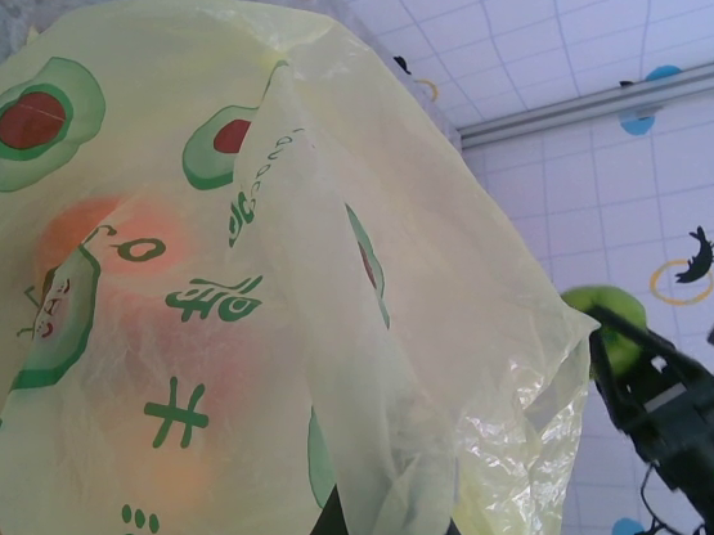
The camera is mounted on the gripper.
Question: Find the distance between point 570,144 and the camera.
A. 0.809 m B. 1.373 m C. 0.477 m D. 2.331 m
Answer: A

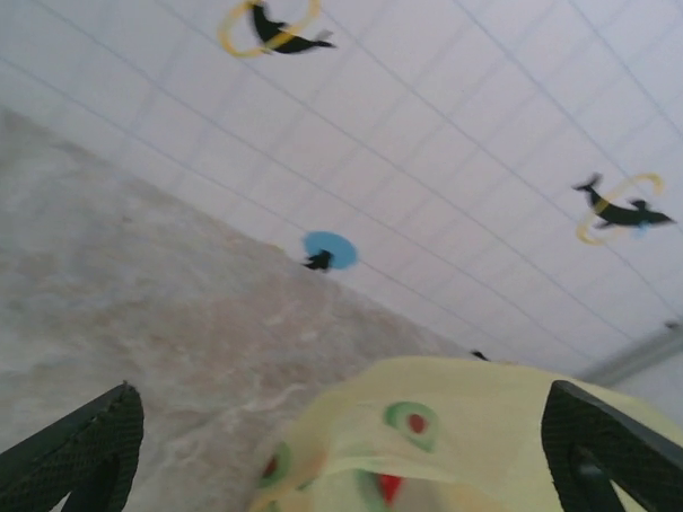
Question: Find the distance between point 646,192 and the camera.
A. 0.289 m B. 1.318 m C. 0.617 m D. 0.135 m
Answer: C

